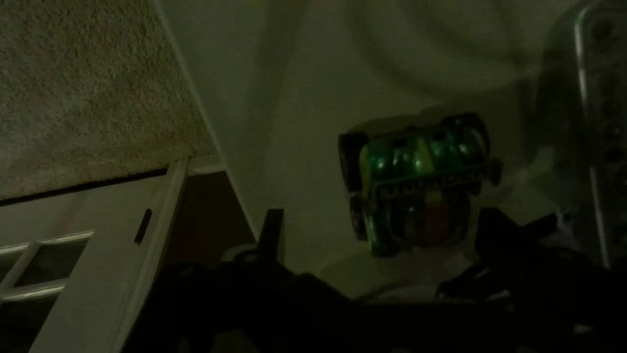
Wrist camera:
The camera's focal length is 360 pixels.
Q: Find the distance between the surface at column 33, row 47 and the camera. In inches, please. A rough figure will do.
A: 30
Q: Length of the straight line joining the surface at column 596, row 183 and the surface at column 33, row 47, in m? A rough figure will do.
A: 0.99
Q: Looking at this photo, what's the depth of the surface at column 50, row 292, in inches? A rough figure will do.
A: 29
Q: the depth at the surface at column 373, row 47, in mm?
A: 161
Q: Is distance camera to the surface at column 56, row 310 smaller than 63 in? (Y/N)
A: Y
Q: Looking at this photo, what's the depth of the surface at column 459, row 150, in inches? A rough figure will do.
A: 6
